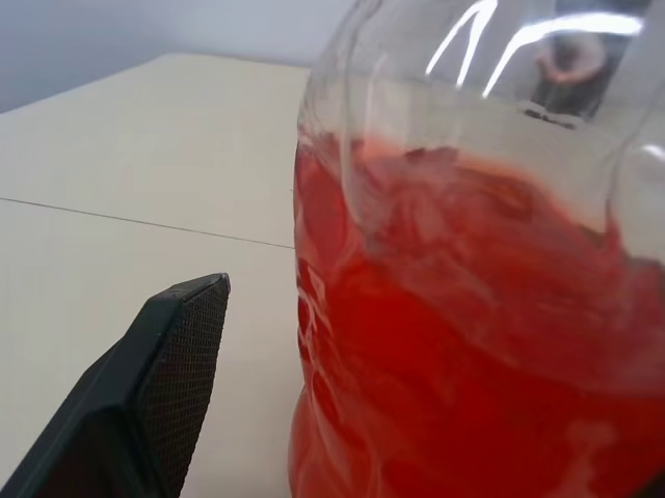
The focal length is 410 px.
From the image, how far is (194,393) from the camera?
2.94 inches

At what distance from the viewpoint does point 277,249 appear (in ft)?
0.73

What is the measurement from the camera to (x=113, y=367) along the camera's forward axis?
62mm

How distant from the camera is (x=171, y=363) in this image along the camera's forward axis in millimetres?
68

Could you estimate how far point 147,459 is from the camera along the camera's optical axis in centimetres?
6.1

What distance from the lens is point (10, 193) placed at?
10.45 inches

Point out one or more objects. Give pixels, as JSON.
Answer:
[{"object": "red drink", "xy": [468, 342]}]

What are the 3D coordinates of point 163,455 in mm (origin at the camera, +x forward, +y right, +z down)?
(63, -27, 32)

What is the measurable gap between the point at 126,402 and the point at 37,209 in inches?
10.00

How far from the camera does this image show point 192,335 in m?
0.08

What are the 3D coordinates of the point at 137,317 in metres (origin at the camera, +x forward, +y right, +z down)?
(0.070, -0.034, 0.012)

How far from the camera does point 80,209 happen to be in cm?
25.4
